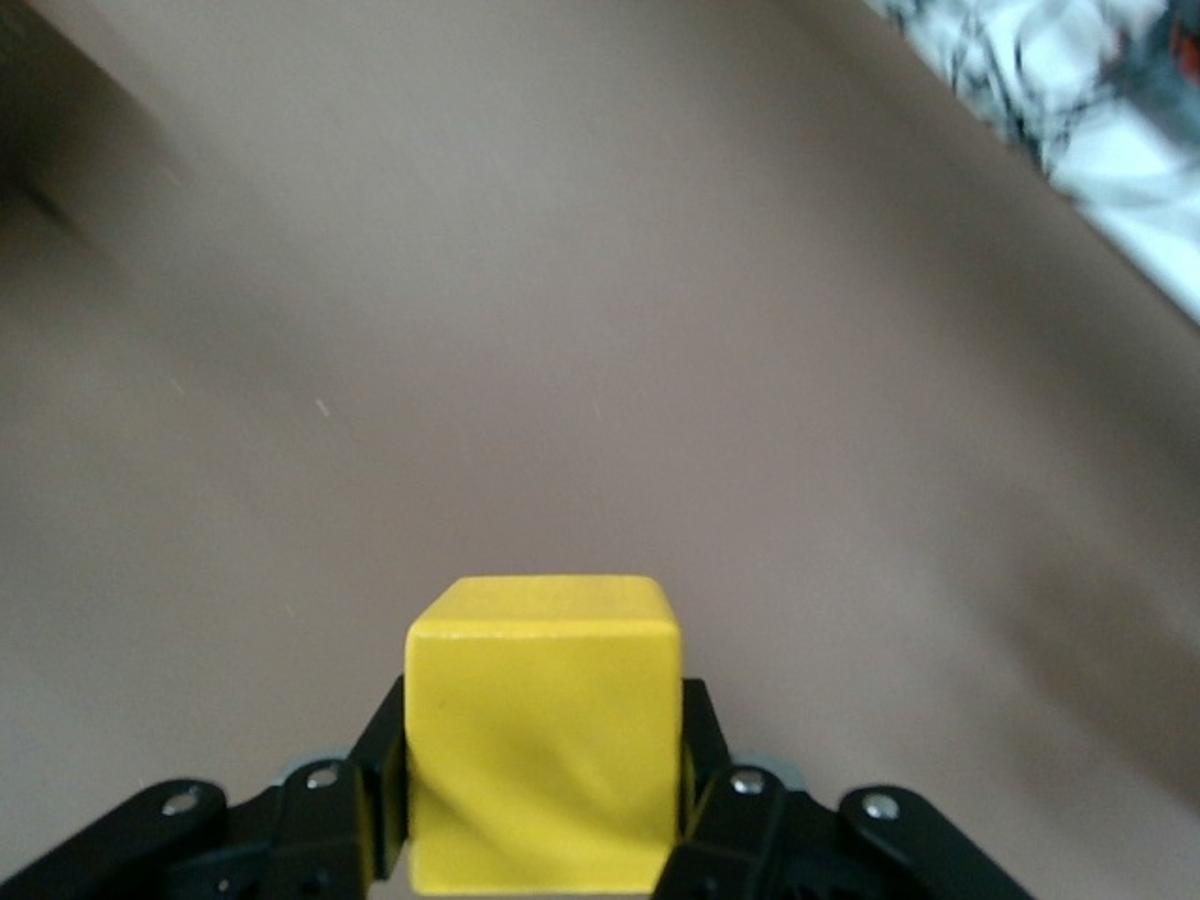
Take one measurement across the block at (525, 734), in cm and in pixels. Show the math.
Real size ≈ 4.9 cm
Edges: (405, 734), (679, 734)
Size in pixels = 679 - 405 = 274 px
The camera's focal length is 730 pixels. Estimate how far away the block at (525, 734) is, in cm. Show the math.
Distance = focal length × real size / size in pixels = 730 × 4.9 / 274 = 13.1 cm
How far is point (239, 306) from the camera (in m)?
0.502
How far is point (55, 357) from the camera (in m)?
0.504
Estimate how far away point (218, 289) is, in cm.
50.1
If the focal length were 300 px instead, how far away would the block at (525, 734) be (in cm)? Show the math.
Distance = focal length × real size / size in pixels = 300 × 4.9 / 274 = 5.4 cm
